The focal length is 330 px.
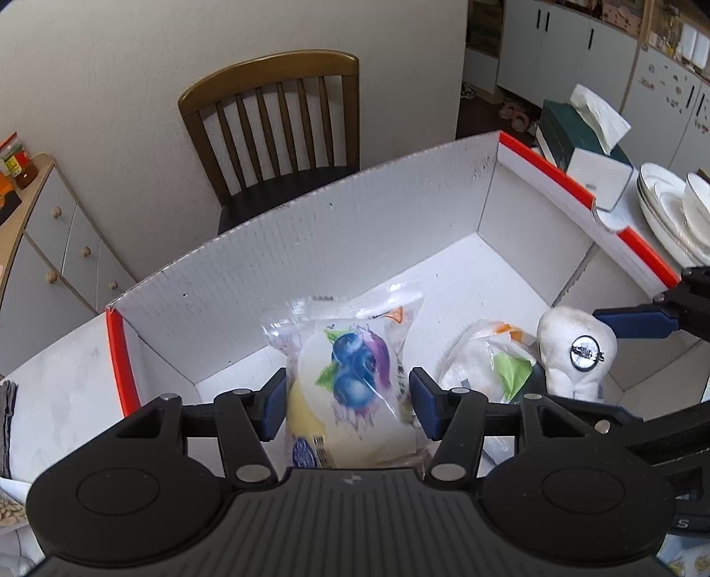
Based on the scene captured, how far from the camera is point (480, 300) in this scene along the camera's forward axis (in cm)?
25.1

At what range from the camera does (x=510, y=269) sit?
0.267 metres

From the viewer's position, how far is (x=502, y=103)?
2050 mm

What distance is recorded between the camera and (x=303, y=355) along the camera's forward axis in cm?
12.8

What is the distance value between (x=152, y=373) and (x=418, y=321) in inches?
7.16

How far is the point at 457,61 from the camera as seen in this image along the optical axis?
0.899 metres

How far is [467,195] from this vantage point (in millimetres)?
239

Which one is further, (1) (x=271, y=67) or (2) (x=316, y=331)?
(1) (x=271, y=67)

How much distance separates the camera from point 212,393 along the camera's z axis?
21.8 centimetres

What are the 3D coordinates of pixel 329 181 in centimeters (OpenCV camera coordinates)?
(-5.8, -32.1, 89.4)

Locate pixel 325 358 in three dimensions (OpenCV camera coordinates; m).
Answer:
(-0.009, 0.024, 0.125)

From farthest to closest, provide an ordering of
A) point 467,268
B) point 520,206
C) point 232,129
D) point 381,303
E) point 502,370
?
point 232,129 > point 467,268 > point 520,206 > point 502,370 > point 381,303

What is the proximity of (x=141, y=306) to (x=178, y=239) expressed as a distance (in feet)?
2.986

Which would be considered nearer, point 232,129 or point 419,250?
point 419,250

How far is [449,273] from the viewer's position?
26.6 cm

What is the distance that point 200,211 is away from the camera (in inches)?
35.67

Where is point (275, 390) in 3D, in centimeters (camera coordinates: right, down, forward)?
(-2.7, 3.5, 11.6)

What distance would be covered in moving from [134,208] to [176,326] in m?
0.831

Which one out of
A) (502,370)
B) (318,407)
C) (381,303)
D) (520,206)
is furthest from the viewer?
(520,206)

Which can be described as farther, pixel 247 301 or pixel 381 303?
pixel 247 301

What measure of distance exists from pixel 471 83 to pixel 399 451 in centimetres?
287.3

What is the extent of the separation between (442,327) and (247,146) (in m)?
0.801

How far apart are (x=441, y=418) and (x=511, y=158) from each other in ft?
0.645
